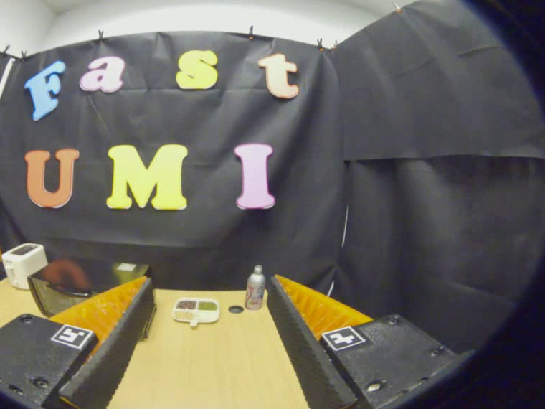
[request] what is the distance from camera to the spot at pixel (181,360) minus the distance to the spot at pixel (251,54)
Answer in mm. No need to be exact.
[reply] Roughly -455 mm.
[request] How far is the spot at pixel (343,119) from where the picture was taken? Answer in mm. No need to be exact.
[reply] Roughly 962 mm.
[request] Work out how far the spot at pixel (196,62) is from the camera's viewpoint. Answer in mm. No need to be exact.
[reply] Roughly 815 mm.
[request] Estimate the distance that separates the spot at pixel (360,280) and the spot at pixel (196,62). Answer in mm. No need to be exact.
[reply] Roughly 1292 mm.
